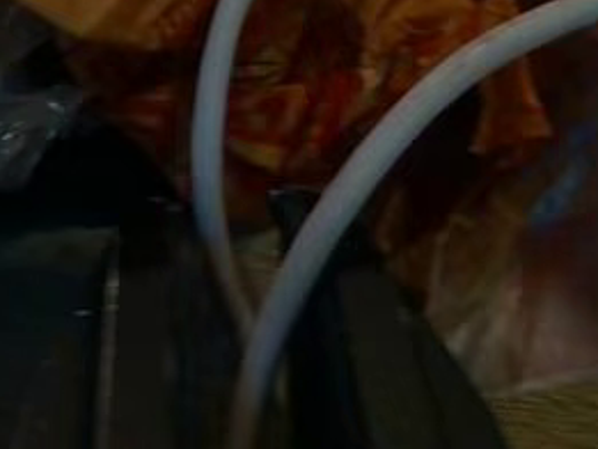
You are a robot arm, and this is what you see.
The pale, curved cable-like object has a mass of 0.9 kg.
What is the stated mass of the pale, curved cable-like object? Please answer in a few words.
0.9 kg

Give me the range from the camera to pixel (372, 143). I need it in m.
About 0.084 m

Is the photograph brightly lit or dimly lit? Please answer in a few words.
It is dimly lit.

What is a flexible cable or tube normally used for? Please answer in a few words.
Carrying power, signals or fluids.

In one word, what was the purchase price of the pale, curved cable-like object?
Unknown

